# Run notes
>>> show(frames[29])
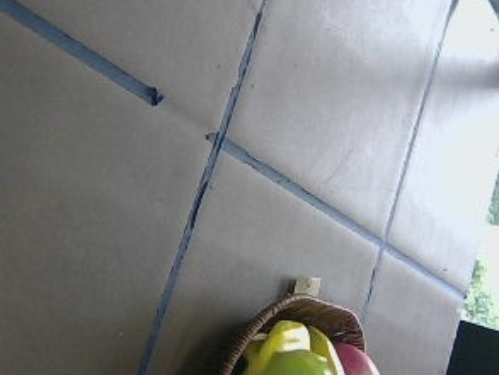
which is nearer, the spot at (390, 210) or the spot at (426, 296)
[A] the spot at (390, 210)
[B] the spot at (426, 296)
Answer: A
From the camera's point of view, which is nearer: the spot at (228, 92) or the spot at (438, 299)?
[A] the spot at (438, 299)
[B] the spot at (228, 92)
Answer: B
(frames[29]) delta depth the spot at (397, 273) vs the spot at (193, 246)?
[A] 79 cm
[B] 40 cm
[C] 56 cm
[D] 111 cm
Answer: B
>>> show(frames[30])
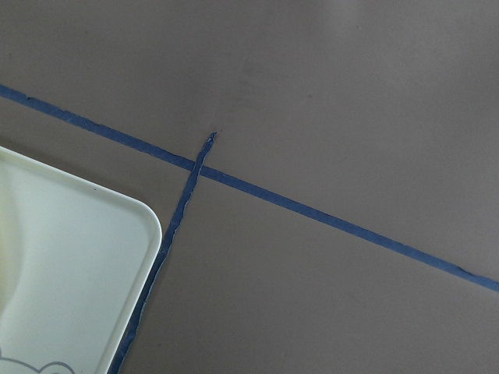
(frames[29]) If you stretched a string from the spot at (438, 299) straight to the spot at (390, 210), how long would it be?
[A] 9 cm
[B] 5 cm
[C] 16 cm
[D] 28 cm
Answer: D
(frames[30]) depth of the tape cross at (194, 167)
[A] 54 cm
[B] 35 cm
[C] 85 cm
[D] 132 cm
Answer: B
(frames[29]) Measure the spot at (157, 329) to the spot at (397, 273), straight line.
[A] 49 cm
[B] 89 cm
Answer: A
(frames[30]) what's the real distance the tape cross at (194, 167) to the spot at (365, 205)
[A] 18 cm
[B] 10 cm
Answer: A
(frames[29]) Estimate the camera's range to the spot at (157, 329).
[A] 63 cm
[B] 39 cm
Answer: A
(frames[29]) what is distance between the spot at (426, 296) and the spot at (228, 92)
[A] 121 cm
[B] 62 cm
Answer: B
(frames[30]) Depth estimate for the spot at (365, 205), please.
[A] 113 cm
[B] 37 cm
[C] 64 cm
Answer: B
